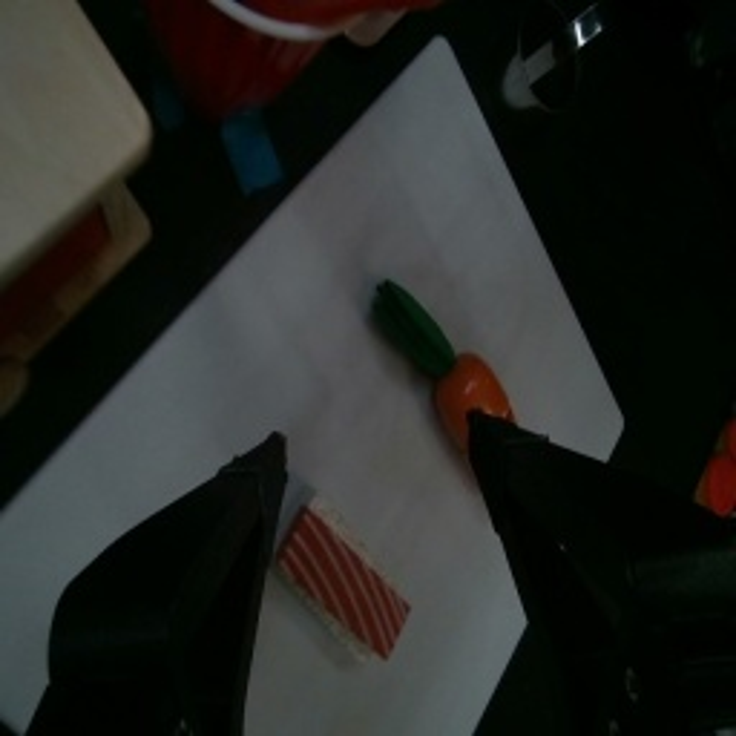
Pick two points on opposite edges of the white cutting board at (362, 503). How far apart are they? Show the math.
Actual span ≈ 25.0 cm
Edge pixels: (170, 329), (514, 642)
Span in pixels = √((514 − 170)² + (642 − 329)²) = 465 px
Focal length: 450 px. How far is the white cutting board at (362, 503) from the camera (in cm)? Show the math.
Depth = focal length × actual span / span in pixels = 450 × 25.0 / 465 = 24.2 cm
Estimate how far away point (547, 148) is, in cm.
29.5
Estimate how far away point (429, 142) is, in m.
0.260
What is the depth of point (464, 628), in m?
0.275
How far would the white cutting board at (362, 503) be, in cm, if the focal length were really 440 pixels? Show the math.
Depth = focal length × actual span / span in pixels = 440 × 25.0 / 465 = 23.7 cm
